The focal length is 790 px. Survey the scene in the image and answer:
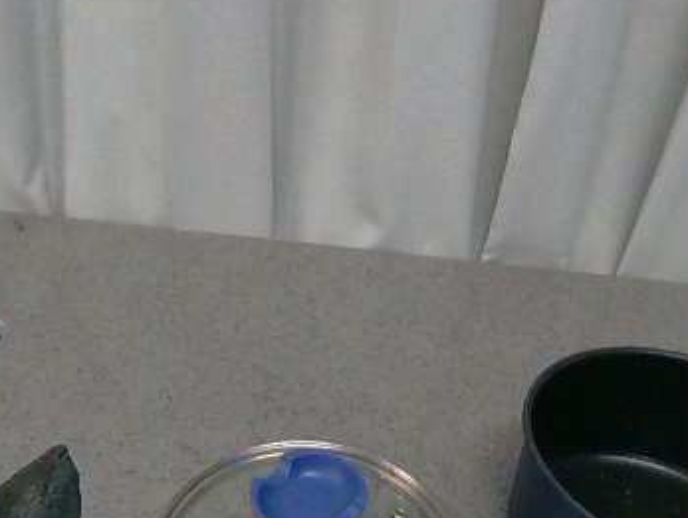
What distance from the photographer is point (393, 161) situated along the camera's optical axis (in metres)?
0.702

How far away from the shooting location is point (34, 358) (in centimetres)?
57.1

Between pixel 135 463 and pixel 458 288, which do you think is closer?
pixel 135 463

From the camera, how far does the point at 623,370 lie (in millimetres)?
477

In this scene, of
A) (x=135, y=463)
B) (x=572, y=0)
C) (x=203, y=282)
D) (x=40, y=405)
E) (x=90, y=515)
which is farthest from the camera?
(x=203, y=282)

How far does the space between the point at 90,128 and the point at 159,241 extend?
0.386 feet

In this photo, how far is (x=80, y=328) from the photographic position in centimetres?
60.7

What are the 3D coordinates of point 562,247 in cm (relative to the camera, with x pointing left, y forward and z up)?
(-19.9, 73.0, 1.0)

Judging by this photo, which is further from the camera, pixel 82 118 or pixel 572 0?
pixel 82 118

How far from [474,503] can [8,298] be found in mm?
407

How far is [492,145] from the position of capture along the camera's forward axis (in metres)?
0.695

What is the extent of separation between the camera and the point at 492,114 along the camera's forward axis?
0.682m

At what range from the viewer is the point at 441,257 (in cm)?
74.3

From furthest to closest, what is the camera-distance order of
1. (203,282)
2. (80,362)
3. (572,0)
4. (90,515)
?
(203,282) > (572,0) > (80,362) > (90,515)

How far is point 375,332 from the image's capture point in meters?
0.627

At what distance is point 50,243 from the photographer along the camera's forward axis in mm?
719

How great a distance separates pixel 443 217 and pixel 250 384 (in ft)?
0.844

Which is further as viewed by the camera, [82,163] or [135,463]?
[82,163]

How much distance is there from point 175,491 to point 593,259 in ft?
1.490

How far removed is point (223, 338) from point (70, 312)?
0.418 ft

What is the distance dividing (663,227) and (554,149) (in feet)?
0.417

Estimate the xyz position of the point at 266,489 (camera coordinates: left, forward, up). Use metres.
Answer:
(0.040, 0.403, -0.120)

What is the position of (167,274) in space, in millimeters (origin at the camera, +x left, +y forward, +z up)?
(152, 683, -14)
